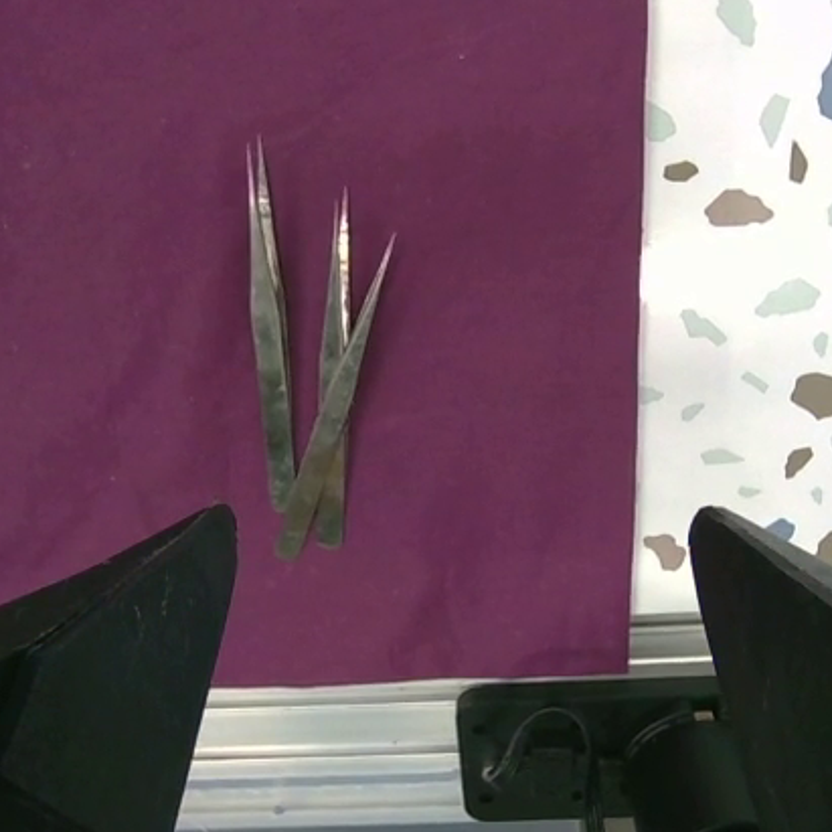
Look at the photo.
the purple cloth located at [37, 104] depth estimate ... 239mm
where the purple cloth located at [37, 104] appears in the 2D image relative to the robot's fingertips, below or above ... Above
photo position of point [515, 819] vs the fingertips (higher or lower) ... Lower
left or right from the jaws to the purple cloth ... Left
